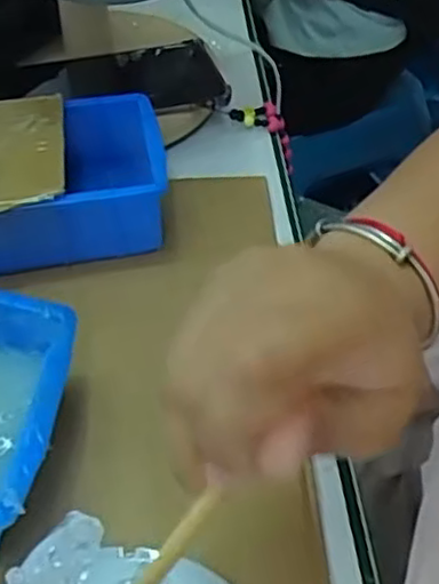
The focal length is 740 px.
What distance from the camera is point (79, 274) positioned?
42.5 centimetres

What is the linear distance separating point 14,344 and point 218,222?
0.542ft

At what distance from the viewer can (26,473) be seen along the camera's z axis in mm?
293

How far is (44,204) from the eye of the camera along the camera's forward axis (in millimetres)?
383

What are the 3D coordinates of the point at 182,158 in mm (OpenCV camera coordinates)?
(-25, -91, 493)

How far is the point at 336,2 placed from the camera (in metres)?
0.81

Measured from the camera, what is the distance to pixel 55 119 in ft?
1.39

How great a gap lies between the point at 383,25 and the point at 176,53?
0.40 metres

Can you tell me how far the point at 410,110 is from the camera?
97.5 centimetres

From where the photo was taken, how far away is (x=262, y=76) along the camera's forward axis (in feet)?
1.97

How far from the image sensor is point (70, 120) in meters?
0.45

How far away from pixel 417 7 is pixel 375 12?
0.07 metres

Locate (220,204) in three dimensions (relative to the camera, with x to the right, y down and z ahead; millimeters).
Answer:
(0, -58, 482)

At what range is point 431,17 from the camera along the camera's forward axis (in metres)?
0.88

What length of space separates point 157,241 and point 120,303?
0.04 m

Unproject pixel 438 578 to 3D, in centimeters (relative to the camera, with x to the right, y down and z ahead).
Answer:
(7.7, 9.7, 27.8)
